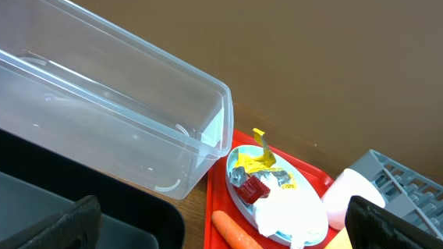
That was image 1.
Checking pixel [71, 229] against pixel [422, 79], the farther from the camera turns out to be pixel [422, 79].
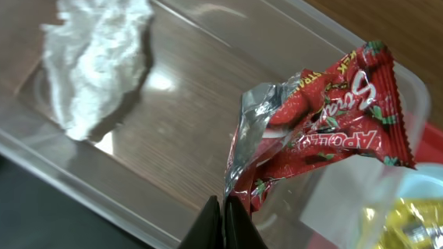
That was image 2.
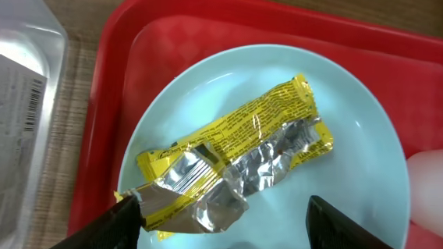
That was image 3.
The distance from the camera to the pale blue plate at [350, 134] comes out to 7.1 in.
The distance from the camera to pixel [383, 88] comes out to 7.7 in.
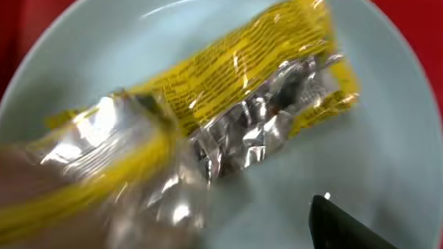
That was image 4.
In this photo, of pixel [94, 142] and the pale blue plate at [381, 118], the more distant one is the pale blue plate at [381, 118].
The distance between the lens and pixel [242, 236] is 4.7 in.
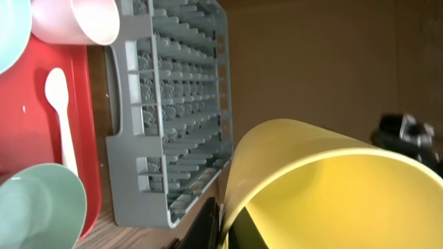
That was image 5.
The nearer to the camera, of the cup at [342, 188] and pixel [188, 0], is the cup at [342, 188].
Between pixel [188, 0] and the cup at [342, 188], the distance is 25.0 in.
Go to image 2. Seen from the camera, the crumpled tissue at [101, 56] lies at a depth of 8.8 in.
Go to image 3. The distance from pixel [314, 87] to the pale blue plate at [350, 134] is 1.7 in.
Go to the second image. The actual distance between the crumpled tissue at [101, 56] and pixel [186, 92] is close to 3.3 in.
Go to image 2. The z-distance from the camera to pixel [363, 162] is 10.1 in.
